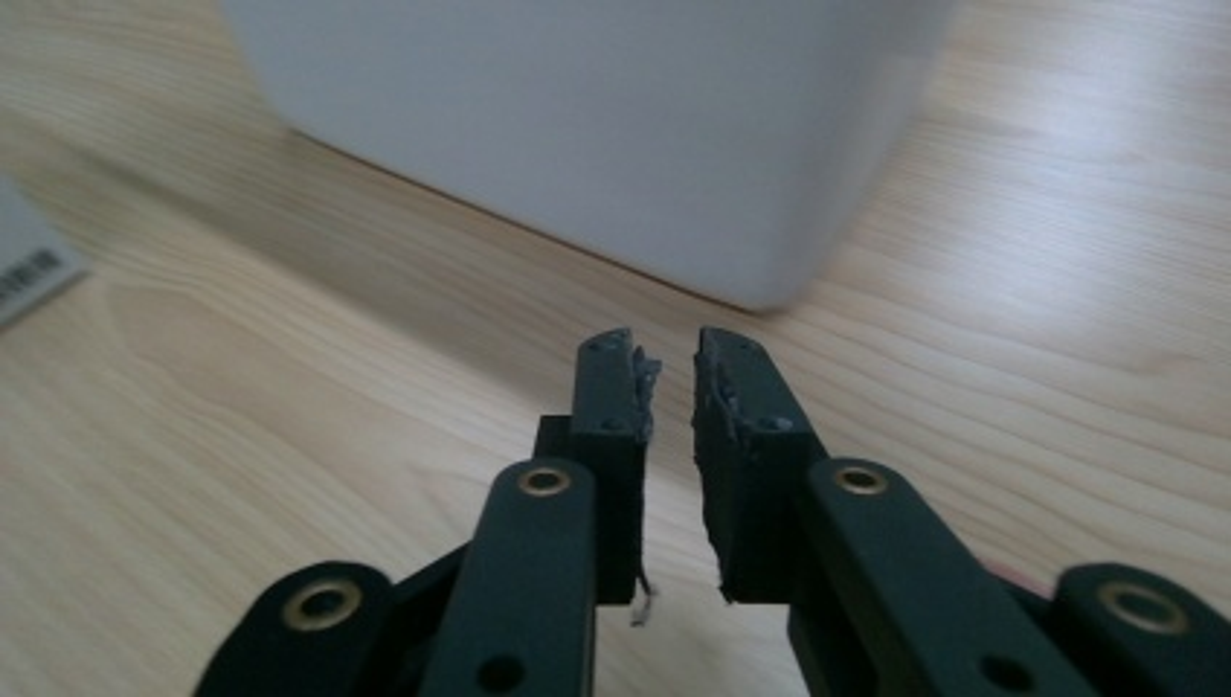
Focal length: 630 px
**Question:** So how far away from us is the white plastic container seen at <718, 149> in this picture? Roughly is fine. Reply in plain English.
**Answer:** 14 cm.

